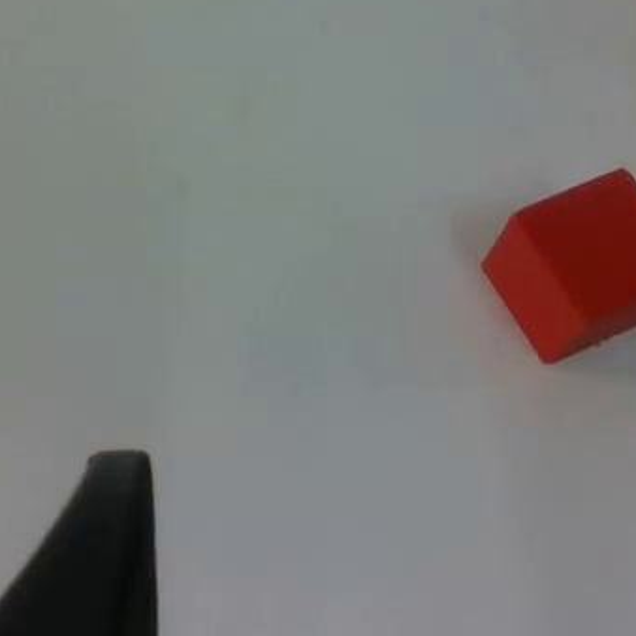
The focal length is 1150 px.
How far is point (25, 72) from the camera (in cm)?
50.3
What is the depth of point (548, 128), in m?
0.50
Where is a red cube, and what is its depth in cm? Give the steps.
Location: (591, 262)
Edges: (543, 198), (629, 328)
Span in the image = sqrt((629 - 543)**2 + (328 - 198)**2) = 156 px
Real span ~ 6.1 cm
Depth = focal length * real span / span in the image = 1150 * 6.1 / 156 = 45.0 cm
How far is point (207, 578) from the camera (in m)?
0.40
